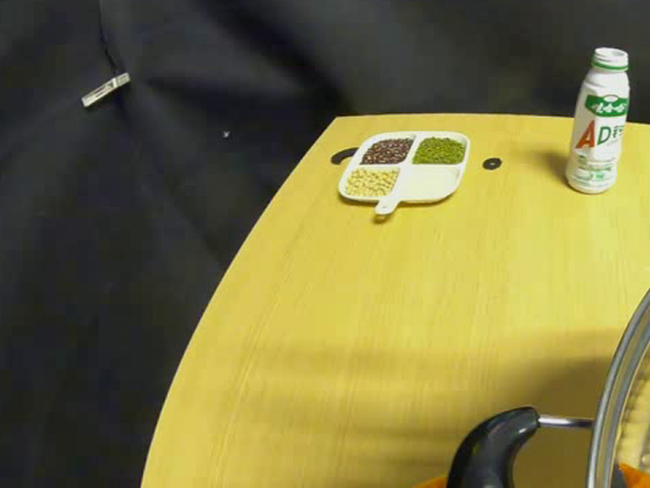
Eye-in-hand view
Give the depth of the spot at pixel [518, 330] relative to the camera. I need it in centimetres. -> Approximately 34.1 centimetres.
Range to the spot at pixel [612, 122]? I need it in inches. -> 14.7 inches from the camera.
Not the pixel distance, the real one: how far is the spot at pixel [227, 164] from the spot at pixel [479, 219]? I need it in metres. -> Looks like 0.575 metres.
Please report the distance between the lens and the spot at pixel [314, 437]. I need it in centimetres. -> Looks like 33.0 centimetres.
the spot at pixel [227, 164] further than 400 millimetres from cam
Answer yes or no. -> Yes
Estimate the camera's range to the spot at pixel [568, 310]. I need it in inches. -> Looks like 13.3 inches.
